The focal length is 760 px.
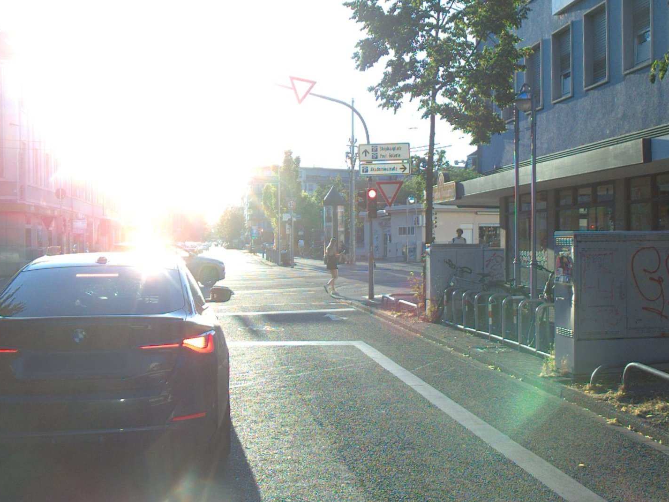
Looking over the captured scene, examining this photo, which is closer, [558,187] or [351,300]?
[558,187]

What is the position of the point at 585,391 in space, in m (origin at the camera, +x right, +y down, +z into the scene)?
(2.62, 1.40, 7.88)

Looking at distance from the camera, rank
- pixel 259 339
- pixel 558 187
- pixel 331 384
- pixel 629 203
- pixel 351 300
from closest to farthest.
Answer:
pixel 331 384
pixel 259 339
pixel 629 203
pixel 558 187
pixel 351 300

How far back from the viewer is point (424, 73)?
616 inches

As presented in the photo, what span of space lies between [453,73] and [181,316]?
1238cm

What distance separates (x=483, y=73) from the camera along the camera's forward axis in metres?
16.1

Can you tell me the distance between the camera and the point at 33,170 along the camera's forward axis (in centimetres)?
4415

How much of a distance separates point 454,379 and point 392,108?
839cm

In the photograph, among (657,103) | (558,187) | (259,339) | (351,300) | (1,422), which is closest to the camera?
(1,422)

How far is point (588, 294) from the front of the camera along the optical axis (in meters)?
8.78

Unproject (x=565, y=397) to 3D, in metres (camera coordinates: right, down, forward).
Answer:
(2.46, 1.48, 8.05)

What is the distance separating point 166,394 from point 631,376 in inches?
244

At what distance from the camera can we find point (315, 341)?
41.0 feet

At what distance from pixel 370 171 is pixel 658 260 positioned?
1361 centimetres

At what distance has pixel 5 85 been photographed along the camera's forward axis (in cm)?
4055

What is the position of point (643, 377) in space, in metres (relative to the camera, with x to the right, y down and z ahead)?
(3.58, 1.40, 8.72)

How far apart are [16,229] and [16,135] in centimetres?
479

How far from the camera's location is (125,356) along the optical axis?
4711 millimetres

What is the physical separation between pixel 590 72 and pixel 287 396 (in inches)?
544

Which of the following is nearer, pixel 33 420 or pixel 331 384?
pixel 33 420

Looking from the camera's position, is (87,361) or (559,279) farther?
(559,279)

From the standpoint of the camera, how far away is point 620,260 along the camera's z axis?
29.0 feet

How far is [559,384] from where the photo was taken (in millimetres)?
8315
